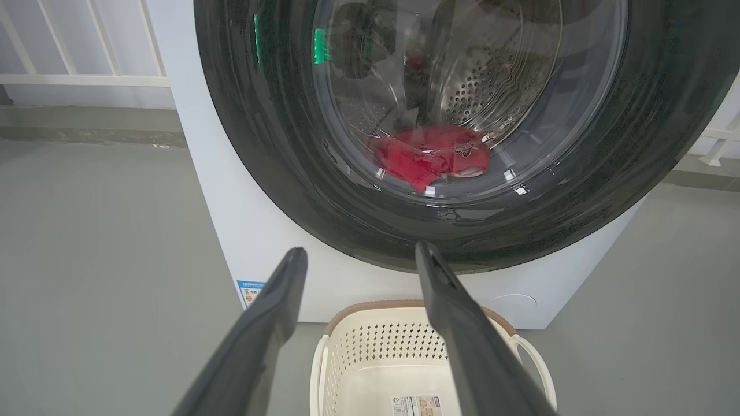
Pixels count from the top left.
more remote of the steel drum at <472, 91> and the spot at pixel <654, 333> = the spot at pixel <654, 333>
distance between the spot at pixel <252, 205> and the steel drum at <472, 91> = 30.4 cm
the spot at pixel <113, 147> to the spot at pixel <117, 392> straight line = 93.8 cm
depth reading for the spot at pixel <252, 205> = 36.4 cm
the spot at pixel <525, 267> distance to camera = 43.1 cm
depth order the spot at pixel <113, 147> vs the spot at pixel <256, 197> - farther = the spot at pixel <113, 147>
